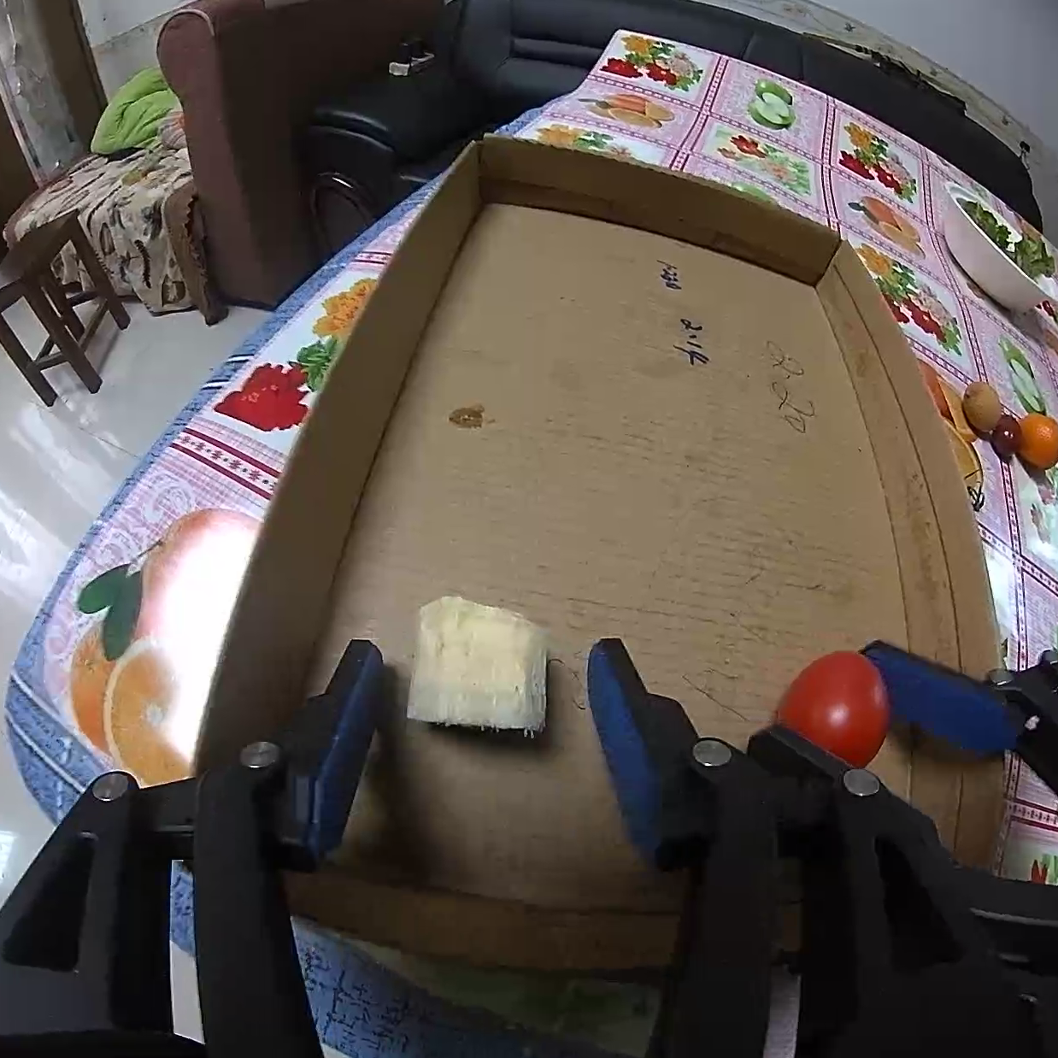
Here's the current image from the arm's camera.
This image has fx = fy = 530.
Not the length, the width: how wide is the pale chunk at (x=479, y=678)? 28 millimetres.
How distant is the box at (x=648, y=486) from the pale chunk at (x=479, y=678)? 88 millimetres.
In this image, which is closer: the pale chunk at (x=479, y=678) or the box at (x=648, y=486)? The pale chunk.
